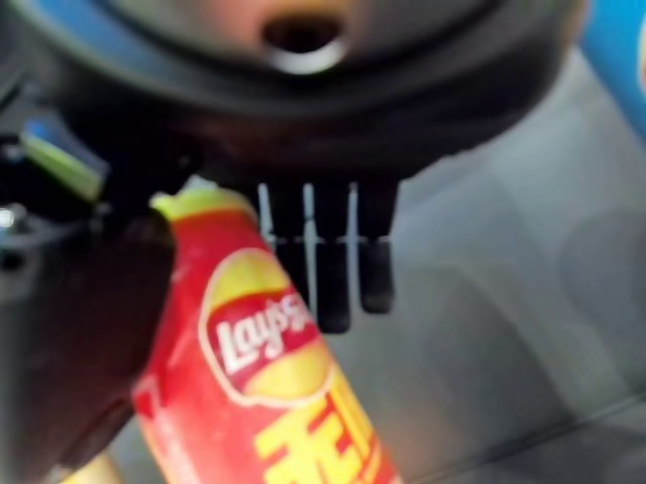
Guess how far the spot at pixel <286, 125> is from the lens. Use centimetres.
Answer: 5.3 centimetres.
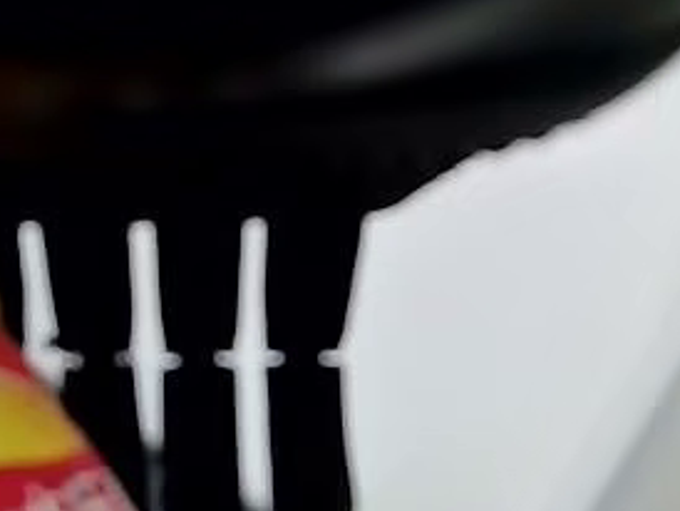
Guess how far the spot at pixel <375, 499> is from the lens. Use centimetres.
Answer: 62.5 centimetres.
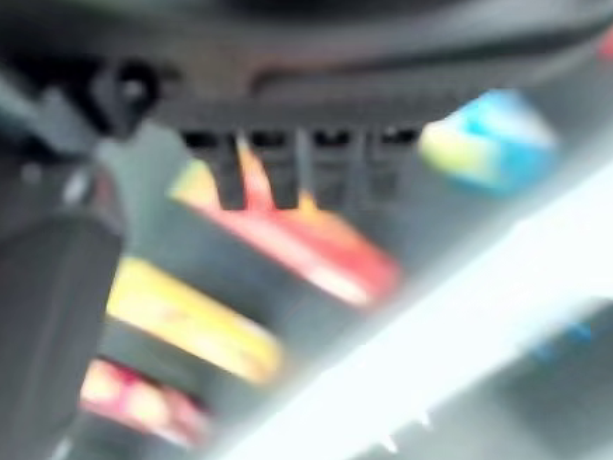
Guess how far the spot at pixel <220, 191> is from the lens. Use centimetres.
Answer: 12.1 centimetres.
